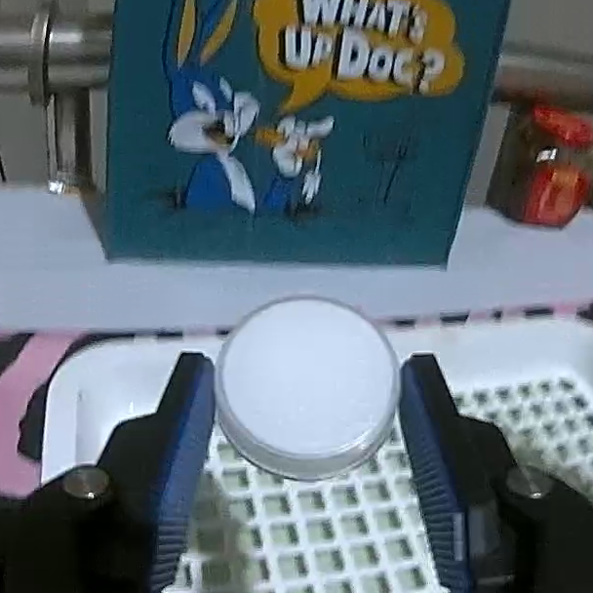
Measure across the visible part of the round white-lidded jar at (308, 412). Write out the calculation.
Actual size ≈ 3.9 cm
Opposite edges: (306, 297), (310, 482)
Apparent size = sqrt((310 - 306)^2 + (482 - 297)^2) = 185 px
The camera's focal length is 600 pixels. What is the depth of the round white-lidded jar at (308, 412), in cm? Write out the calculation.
Depth = focal length * actual size / apparent size = 600 * 3.9 / 185 = 12.6 cm
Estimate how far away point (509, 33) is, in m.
1.663
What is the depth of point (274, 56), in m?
0.372
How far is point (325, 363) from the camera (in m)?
0.119
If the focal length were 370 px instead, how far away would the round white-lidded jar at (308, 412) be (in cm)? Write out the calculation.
Depth = focal length * actual size / apparent size = 370 * 3.9 / 185 = 7.8 cm
